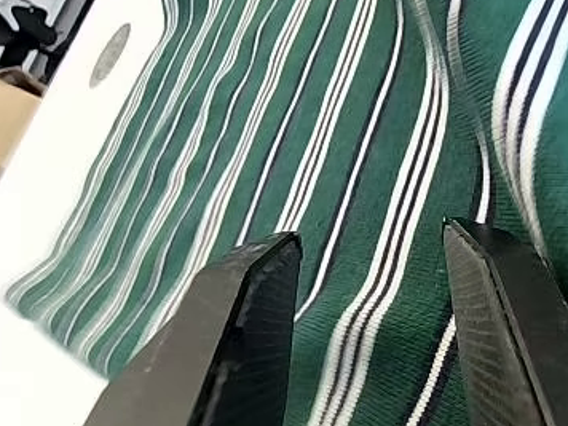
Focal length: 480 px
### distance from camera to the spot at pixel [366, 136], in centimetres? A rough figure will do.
14

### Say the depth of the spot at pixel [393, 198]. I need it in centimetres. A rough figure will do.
13

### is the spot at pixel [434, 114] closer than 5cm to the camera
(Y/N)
N

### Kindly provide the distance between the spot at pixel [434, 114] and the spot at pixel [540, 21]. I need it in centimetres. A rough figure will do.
4

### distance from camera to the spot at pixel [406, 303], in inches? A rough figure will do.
4

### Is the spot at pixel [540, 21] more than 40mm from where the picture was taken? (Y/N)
Y

